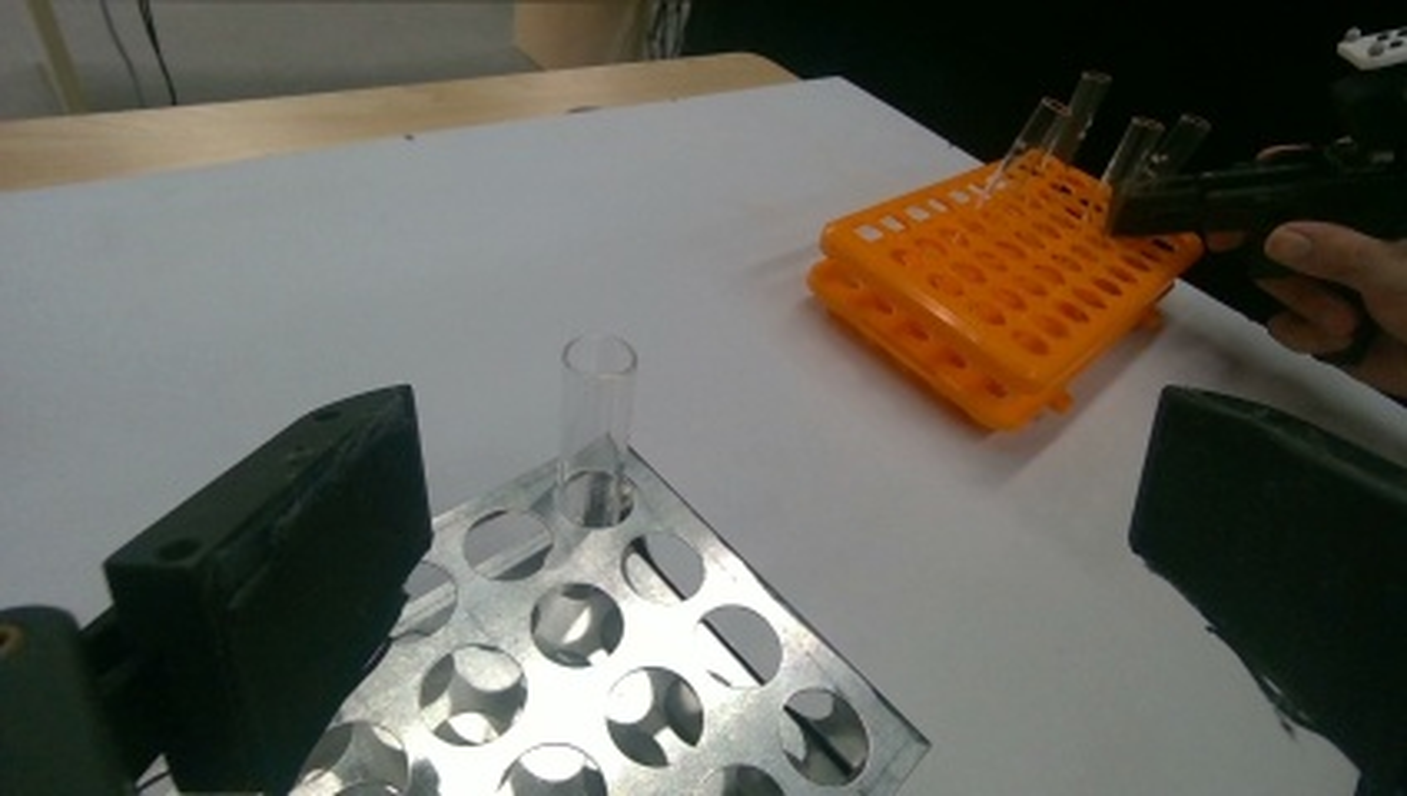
Of the tube at pixel (598, 356) and the orange rack, nearest the camera position is the tube.
Measured across, the tube at pixel (598, 356) comes to 0.6 in.
